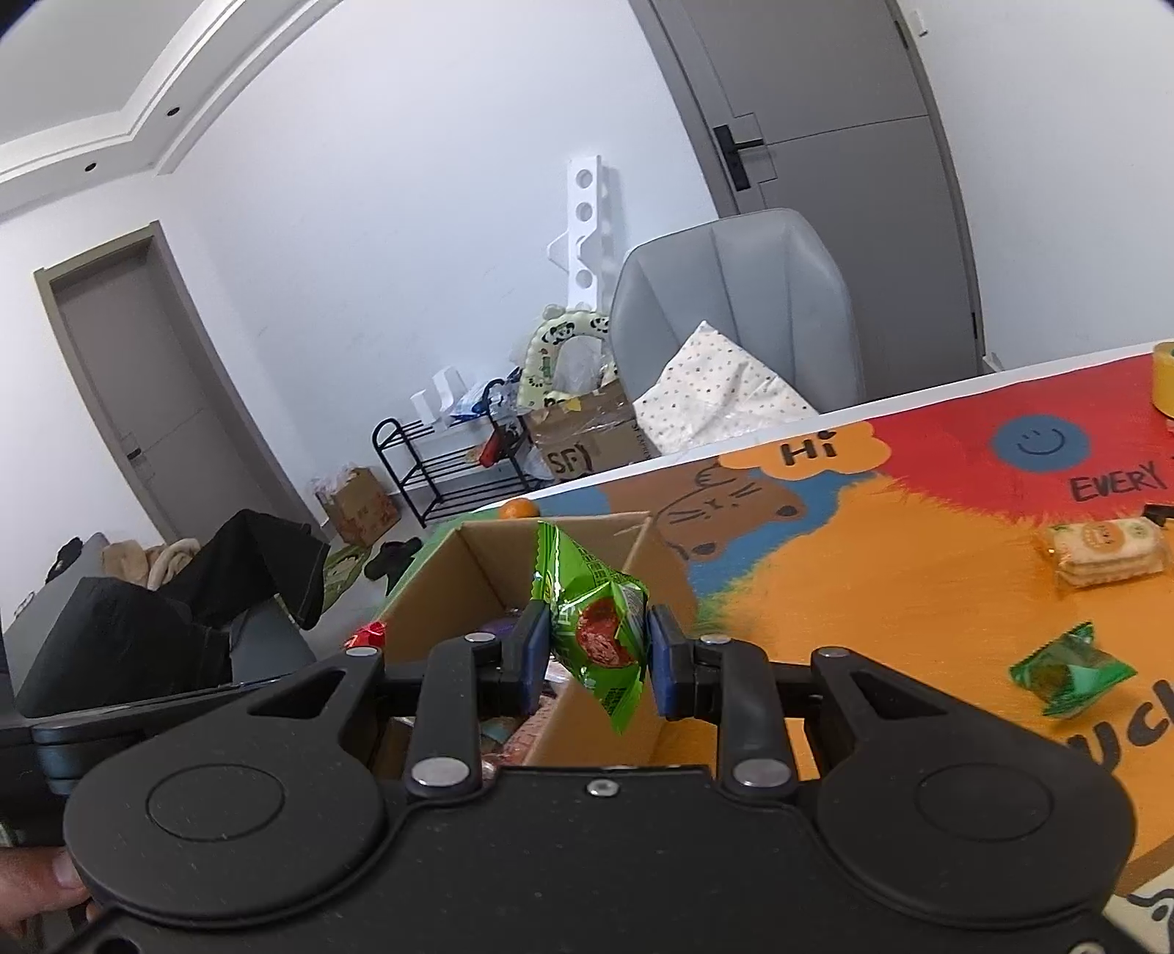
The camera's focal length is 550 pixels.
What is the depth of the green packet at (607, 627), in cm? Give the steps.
True size ≈ 2.2 cm
Opposite edges: (552, 627), (643, 628)
Size in pixels = √((643 − 552)² + (628 − 627)²) = 91 px
Distance from the camera = focal length × true size / size in pixels = 550 × 2.2 / 91 = 13.3 cm
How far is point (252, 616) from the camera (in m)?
1.383
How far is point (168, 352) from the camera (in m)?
2.096
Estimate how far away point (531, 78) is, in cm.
151.4
